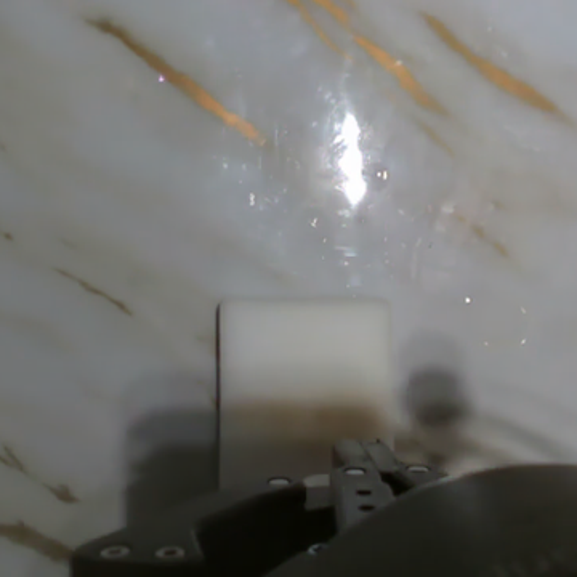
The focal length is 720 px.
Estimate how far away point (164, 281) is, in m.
0.310
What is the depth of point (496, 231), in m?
0.307
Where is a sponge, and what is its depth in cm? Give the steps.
Location: (305, 347)
Opposite edges: (220, 393), (396, 390)
Size in pixels = sqrt((396 - 220)^2 + (393 - 390)^2) = 176 px
Real size ≈ 6.9 cm
Distance from the camera = focal length * real size / size in pixels = 720 * 6.9 / 176 = 28.2 cm
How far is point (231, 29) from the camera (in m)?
0.308
